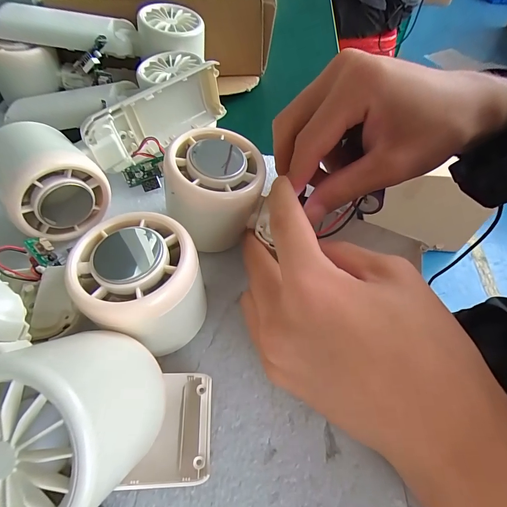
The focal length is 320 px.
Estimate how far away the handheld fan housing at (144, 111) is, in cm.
22.9
